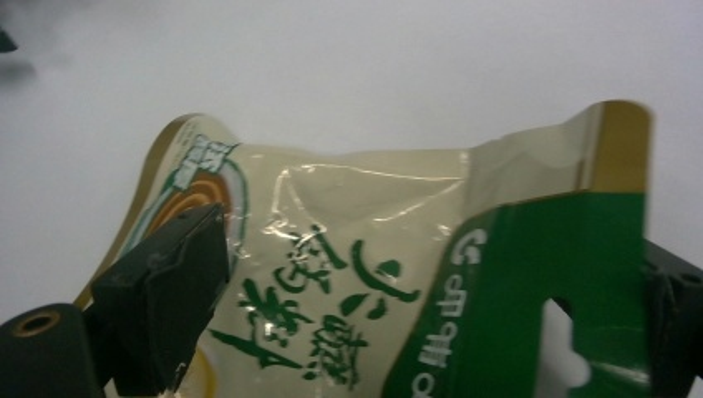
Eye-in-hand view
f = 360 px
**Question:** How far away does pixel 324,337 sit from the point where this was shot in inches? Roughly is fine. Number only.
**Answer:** 4

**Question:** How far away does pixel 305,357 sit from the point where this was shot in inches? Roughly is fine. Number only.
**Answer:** 4

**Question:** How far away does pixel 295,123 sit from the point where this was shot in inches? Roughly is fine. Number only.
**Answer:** 6

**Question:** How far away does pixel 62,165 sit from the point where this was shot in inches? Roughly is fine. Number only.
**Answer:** 7

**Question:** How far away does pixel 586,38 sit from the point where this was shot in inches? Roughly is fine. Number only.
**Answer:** 6

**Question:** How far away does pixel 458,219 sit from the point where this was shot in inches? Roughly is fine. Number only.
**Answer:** 5

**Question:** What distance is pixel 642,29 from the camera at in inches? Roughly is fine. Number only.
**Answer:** 6

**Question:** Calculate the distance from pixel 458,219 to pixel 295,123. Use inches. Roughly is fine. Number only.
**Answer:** 3

